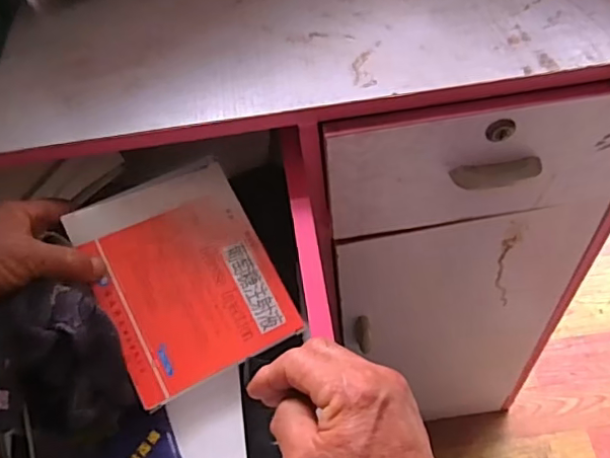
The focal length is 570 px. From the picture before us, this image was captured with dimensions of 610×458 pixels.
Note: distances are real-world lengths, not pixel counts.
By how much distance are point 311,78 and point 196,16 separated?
13.8cm

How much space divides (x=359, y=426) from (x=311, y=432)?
31mm

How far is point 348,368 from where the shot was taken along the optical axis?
30.8cm

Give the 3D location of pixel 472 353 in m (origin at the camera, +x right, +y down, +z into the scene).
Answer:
(0.282, 0.209, 0.952)

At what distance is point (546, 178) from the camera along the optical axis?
505 mm

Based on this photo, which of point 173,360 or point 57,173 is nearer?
point 173,360

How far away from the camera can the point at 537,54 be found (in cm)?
43.4

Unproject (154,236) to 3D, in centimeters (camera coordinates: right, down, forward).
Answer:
(-11.9, 0.6, 44.6)

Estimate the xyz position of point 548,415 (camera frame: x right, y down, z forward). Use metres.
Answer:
(0.442, 0.339, 1.026)

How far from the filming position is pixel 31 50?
0.499 meters

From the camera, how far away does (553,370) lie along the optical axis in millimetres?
1081

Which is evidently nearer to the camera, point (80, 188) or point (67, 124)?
point (67, 124)

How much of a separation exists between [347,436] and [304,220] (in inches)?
7.47

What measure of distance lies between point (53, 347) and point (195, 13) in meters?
0.307

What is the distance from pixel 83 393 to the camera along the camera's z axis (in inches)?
15.94

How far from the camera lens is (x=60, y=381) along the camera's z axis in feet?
1.267

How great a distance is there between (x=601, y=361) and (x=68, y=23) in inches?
42.09

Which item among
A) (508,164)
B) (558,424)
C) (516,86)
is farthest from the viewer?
(558,424)

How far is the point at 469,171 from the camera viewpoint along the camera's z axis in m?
0.474

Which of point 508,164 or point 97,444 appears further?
point 508,164

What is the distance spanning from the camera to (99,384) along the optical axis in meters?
0.401

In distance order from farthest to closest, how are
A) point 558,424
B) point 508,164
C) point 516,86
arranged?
point 558,424
point 508,164
point 516,86

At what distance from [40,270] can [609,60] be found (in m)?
0.436
